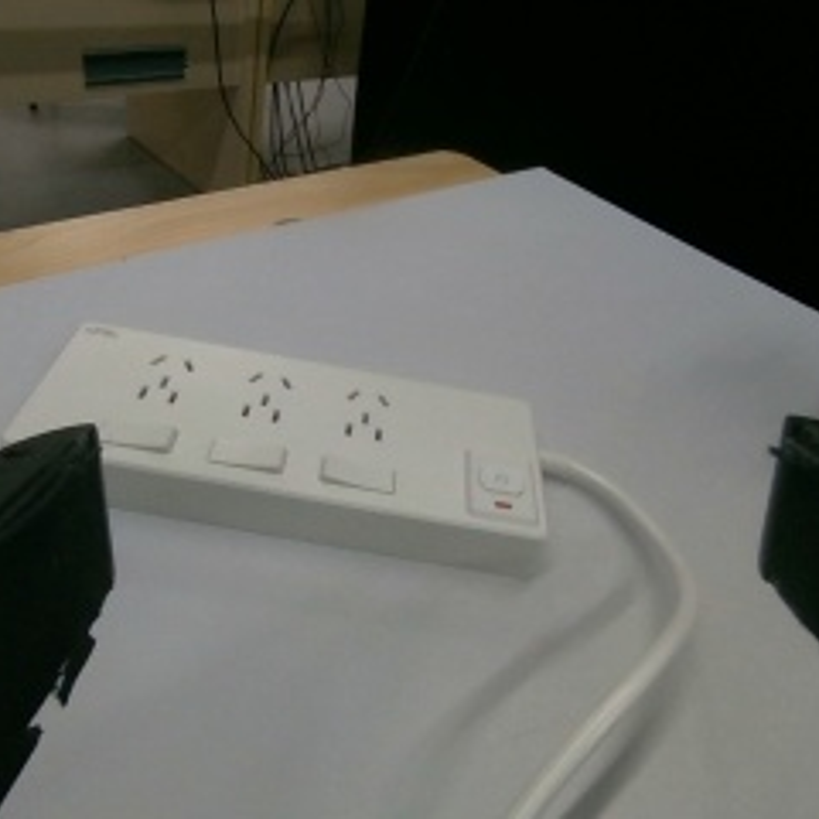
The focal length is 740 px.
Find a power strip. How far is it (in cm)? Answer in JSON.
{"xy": [261, 441], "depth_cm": 29.9}
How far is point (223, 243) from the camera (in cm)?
46.8
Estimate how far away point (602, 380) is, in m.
0.417
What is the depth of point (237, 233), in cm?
47.9
